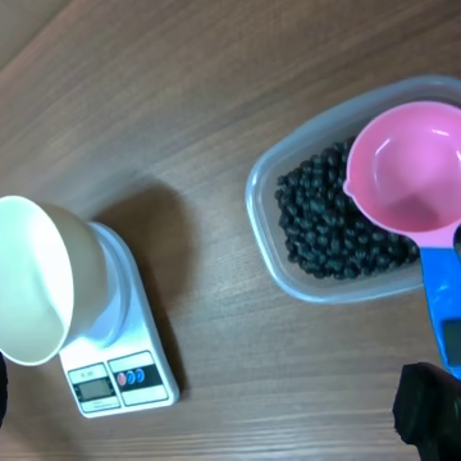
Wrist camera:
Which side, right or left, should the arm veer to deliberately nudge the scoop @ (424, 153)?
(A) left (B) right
B
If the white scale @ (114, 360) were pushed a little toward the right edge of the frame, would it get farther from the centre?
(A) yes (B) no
B
